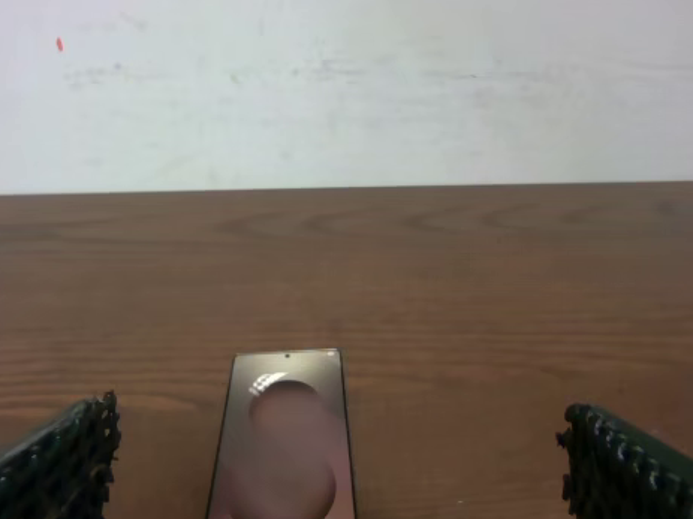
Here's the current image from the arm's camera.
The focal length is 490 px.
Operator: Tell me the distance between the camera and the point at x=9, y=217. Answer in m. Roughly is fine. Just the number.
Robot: 0.52
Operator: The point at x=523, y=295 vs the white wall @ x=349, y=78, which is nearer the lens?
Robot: point at x=523, y=295
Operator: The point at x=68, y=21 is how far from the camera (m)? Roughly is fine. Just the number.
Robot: 0.50
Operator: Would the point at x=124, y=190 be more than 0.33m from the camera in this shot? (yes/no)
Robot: Yes
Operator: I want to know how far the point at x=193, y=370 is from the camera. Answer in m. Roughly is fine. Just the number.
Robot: 0.34
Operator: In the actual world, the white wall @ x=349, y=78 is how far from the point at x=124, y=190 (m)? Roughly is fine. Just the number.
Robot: 0.30
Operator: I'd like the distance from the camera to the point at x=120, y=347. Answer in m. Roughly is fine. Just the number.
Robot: 0.36
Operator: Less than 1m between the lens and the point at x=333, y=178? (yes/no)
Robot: Yes
